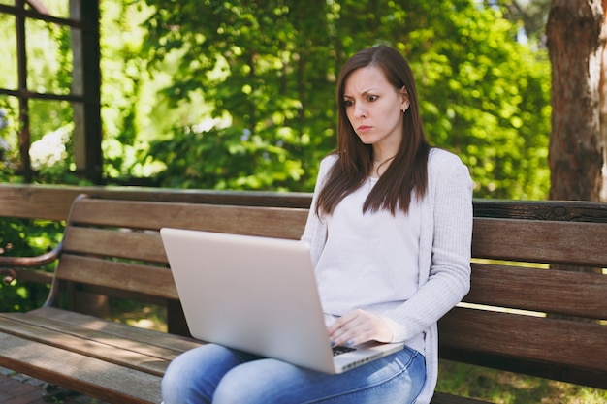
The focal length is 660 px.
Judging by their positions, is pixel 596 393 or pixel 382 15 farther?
pixel 382 15

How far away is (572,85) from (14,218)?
3.37 metres

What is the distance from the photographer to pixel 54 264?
4391 millimetres

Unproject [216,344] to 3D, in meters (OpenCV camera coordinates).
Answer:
(-0.25, 0.41, 1.91)

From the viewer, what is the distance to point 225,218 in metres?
2.91

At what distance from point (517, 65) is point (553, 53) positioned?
13.4ft

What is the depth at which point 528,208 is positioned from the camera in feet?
7.10

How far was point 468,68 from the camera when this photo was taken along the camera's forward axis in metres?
5.90

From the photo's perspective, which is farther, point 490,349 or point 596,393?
point 596,393

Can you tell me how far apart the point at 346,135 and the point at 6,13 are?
127 inches

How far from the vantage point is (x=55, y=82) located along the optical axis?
231 inches

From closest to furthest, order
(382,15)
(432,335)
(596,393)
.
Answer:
(432,335), (596,393), (382,15)

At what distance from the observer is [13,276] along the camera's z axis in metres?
3.31

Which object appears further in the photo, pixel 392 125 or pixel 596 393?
pixel 596 393

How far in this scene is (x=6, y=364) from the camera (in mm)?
2531

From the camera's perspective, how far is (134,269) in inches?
126

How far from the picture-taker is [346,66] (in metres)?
2.14

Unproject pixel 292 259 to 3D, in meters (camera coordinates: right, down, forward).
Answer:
(-0.02, 0.13, 1.48)

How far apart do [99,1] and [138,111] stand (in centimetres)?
112

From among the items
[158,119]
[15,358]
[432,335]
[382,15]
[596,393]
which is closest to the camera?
[432,335]

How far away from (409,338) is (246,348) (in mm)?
450

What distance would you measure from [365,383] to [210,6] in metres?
3.40

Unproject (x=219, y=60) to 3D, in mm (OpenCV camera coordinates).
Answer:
(-674, -1137, 5340)
